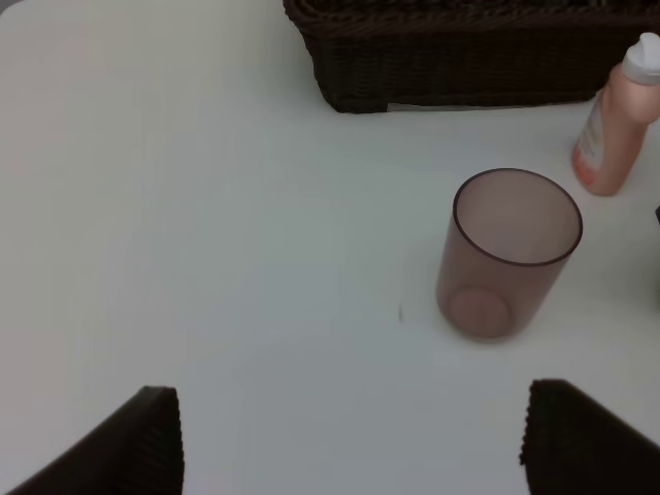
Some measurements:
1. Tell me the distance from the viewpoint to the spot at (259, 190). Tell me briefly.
The camera is 0.478 m from the spot at (259, 190).
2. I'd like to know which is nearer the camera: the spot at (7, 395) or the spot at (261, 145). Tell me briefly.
The spot at (7, 395) is closest.
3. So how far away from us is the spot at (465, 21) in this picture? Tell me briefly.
I'd say 0.443 m.
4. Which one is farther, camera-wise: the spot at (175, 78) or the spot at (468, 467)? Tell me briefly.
The spot at (175, 78) is deeper.
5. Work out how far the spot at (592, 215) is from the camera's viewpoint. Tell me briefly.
The depth is 0.468 m.
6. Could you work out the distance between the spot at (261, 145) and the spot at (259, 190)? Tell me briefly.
It comes to 0.047 m.
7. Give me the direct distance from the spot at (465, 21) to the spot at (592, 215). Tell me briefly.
Estimated: 0.169 m.
